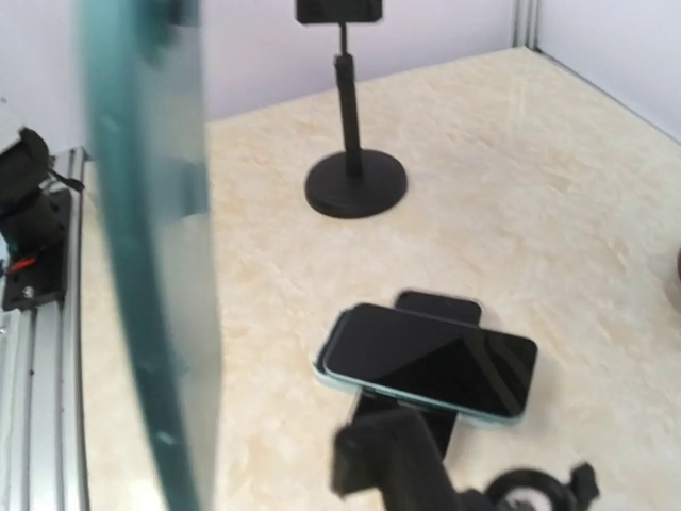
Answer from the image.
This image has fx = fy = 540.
1. quick check: the phone at (x=421, y=359) or the small black stand at (x=355, y=183) closer to cam?
phone
2. Give the 3D distance separating the phone at (x=421, y=359) and the small black stand at (x=355, y=183). Measure in centimeters. Digits only.
24.5
3. How much length does the phone at (x=421, y=359) have (centimeters)? Digits only.
14.5
